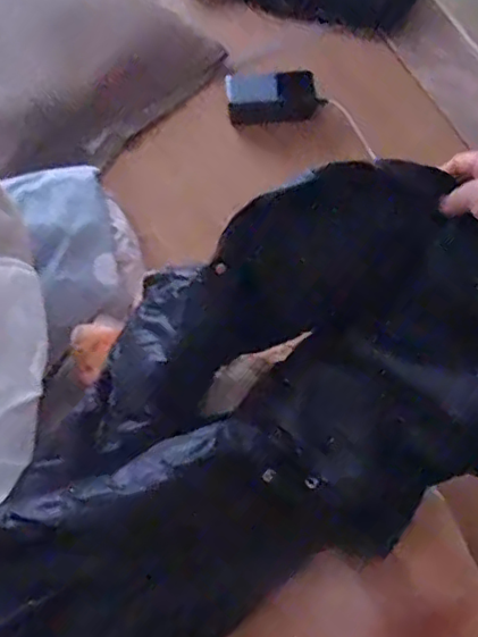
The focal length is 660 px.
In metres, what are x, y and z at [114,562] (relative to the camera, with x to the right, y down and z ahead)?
(-0.104, 0.205, 0.561)

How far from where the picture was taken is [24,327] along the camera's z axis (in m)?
0.719

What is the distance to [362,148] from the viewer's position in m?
0.989

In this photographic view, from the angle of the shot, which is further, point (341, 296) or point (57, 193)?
point (57, 193)

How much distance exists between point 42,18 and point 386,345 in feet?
2.434

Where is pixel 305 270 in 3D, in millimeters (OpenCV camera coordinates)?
(58, -41, 569)

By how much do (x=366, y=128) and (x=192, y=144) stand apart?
0.870 feet

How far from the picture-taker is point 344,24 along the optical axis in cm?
104.5

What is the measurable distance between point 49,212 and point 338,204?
1.572 ft

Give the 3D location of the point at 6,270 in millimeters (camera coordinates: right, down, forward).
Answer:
(-247, -51, 727)

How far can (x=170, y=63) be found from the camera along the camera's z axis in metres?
1.035

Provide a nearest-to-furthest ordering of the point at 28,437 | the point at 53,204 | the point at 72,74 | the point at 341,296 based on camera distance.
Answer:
the point at 341,296, the point at 28,437, the point at 53,204, the point at 72,74

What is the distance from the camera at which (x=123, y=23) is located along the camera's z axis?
3.341 ft

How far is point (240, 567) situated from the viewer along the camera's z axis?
0.589 m

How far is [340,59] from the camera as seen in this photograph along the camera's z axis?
107.1cm

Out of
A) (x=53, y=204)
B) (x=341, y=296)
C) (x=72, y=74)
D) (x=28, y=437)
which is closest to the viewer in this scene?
(x=341, y=296)

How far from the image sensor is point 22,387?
27.32 inches

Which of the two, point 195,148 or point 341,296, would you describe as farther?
point 195,148

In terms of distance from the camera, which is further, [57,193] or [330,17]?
[330,17]

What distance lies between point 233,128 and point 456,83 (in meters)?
0.352

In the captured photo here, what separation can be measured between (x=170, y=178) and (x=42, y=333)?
38.7 cm

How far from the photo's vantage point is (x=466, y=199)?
1.580ft

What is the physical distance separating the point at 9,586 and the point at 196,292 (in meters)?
0.282
